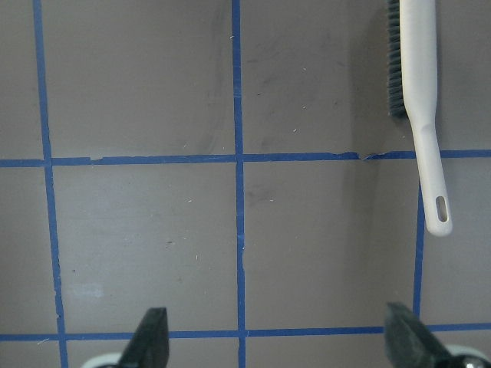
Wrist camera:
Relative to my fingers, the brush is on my right.
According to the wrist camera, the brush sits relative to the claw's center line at 14 cm up.
